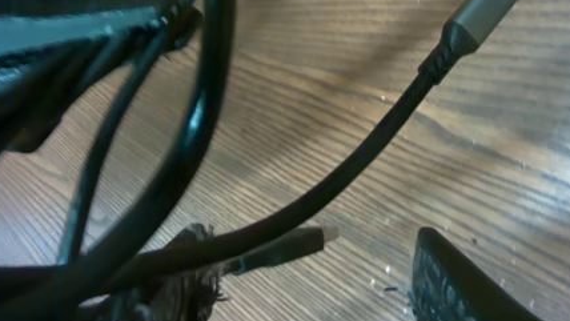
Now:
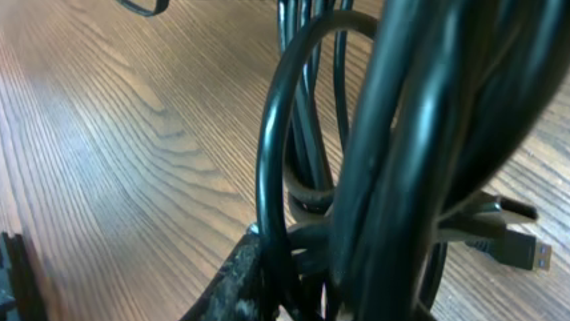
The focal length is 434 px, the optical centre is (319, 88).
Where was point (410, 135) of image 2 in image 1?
moved
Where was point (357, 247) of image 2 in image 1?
on the gripper
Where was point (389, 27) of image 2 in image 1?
moved
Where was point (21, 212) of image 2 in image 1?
out of view
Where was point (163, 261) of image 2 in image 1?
out of view
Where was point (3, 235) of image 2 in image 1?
out of view
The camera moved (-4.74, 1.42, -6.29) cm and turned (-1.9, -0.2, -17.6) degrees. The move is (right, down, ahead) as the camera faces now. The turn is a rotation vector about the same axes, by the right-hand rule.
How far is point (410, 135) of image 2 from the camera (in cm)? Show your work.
Match in image 1: it moved, so can't triangulate
Depth by eye ≈ 6.4 cm
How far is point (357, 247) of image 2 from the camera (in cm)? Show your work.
Match in image 1: it moves with the camera, so can't triangulate
Depth by eye ≈ 7.2 cm
